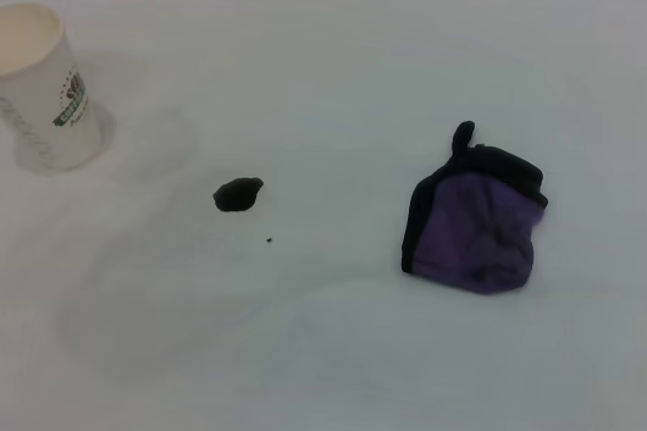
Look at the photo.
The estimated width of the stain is 3.7 centimeters.
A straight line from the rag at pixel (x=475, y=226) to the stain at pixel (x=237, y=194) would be 20.1 centimeters long.
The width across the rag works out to 10.1 centimeters.
